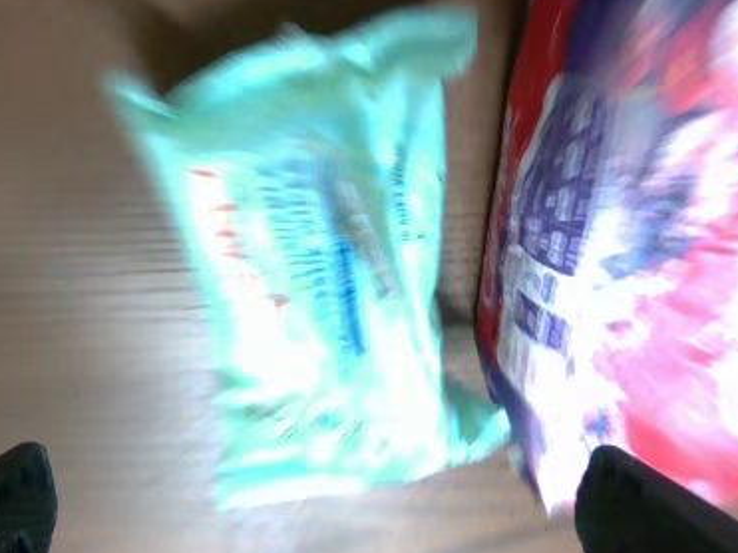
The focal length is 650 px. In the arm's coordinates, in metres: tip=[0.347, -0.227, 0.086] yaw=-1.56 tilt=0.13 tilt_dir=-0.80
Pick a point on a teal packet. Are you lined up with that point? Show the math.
Teal packet: pixel (317, 273)
Where the gripper would land: (282, 306)
Offset right in the picture ≈ 0.008 m
Offset up in the picture ≈ 0.010 m
Picture right, in the arm's axes = (cos(yaw), sin(yaw)) = (cos(-1.56), sin(-1.56)) = (0.011, -1.000)
Picture up, in the arm's axes = (-sin(yaw), cos(yaw)) = (1.000, 0.011)
Move = offset right × picture right + offset up × picture up = 0.008 × (0.011, -1.000) + 0.010 × (1.000, 0.011) = (0.010, -0.008) m
New position = tip + move = (0.347, -0.227) + (0.010, -0.008) = (0.357, -0.235) m
Distance to move = √(0.010² + (-0.008)²) = 0.013 m
Lined up (within 0.02 m)? 0.013 < 0.02, so yes
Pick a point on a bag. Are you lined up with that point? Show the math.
Bag: pixel (725, 233)
Where the gripper would land: (282, 306)
Offset right in the picture ≈ 0.083 m
Offset up in the picture ≈ 0.027 m
Picture right, in the arm's axes = (cos(yaw), sin(yaw)) = (cos(-1.56), sin(-1.56)) = (0.011, -1.000)
Picture up, in the arm's axes = (-sin(yaw), cos(yaw)) = (1.000, 0.011)
Move = offset right × picture right + offset up × picture up = 0.083 × (0.011, -1.000) + 0.027 × (1.000, 0.011) = (0.028, -0.083) m
New position = tip + move = (0.347, -0.227) + (0.028, -0.083) = (0.375, -0.310) m
Distance to move = √(0.028² + (-0.083)²) = 0.088 m
Lined up (within 0.02 m)? 0.088 ≥ 0.02, so no
